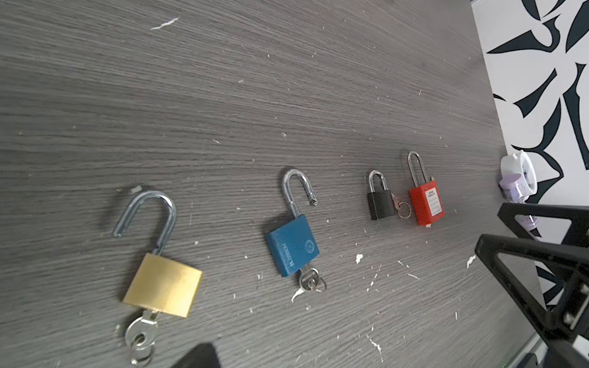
Depth estimate for the point at (x=82, y=139), please.
A. 118.1cm B. 22.8cm C. 68.3cm D. 39.5cm
-> B
How far from the camera would you say the point at (x=53, y=125) is?
A. 42.5cm B. 22.3cm C. 81.3cm D. 155.3cm
-> B
Distance of the point at (x=17, y=290) relative to the point at (x=53, y=125)?
A. 8.1cm B. 15.2cm C. 4.3cm D. 28.5cm
-> A
